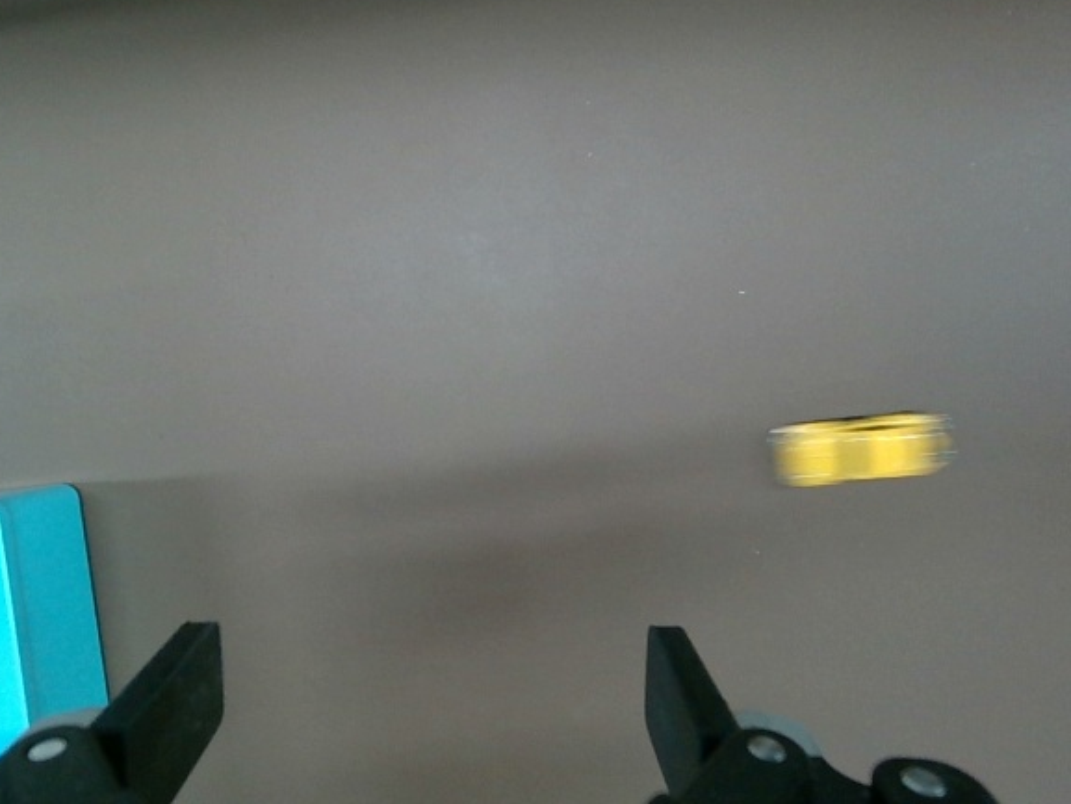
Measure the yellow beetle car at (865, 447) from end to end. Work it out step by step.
Actual size ≈ 13.3 cm
Endpoints: (774, 457), (951, 439)
Apparent size = √((951 - 774)² + (457 - 439)²) = 178 px
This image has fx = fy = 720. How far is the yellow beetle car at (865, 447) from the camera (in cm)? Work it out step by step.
Distance = focal length · actual size / apparent size = 720 · 13.3 / 178 = 53.8 cm
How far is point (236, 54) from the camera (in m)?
0.55
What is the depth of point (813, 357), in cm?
53.8
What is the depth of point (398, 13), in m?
0.54
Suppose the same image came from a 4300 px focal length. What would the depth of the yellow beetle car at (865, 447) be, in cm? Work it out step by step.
Distance = focal length · actual size / apparent size = 4300 · 13.3 / 178 = 321.3 cm
